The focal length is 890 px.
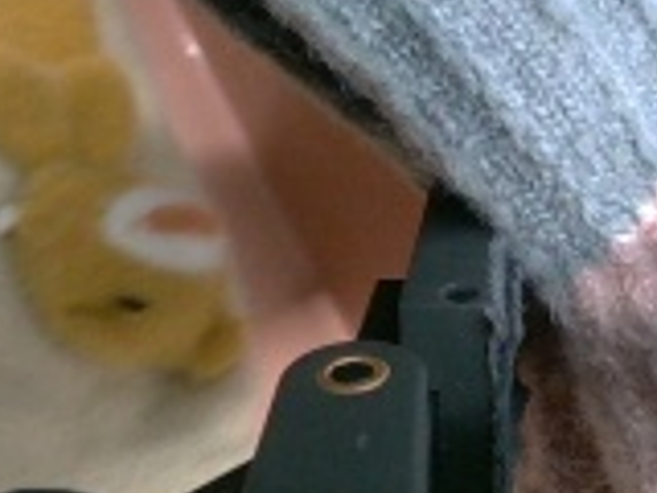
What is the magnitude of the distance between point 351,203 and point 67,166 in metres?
0.072

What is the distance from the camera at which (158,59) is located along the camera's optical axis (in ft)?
0.819

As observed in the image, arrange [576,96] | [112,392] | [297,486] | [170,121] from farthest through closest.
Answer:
[170,121] → [112,392] → [576,96] → [297,486]

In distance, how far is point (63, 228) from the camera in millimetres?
172

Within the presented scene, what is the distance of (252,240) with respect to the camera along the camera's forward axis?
246 millimetres

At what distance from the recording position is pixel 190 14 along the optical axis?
254mm

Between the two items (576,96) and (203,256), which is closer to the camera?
(576,96)

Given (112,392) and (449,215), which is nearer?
(449,215)

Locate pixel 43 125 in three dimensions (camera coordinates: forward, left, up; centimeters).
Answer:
(18.8, 5.3, 2.4)

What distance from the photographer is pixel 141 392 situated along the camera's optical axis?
17.8 cm

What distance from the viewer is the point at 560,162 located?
0.081 metres

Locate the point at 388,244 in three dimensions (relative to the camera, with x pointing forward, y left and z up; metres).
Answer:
(0.227, -0.015, 0.001)

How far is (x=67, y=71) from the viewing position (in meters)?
0.199

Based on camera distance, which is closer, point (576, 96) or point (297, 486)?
point (297, 486)

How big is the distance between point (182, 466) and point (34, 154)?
0.214 feet

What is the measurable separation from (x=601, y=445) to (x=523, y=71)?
40 millimetres

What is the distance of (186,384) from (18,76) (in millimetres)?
68

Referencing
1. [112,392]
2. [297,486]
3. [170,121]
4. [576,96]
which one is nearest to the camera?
[297,486]

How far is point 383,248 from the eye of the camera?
229mm

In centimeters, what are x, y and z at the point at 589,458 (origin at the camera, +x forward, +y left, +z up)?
(9.5, -2.8, -2.3)

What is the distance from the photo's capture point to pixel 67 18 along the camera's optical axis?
214 mm

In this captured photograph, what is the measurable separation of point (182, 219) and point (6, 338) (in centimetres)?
3.6

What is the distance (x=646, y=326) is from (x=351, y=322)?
0.163 m
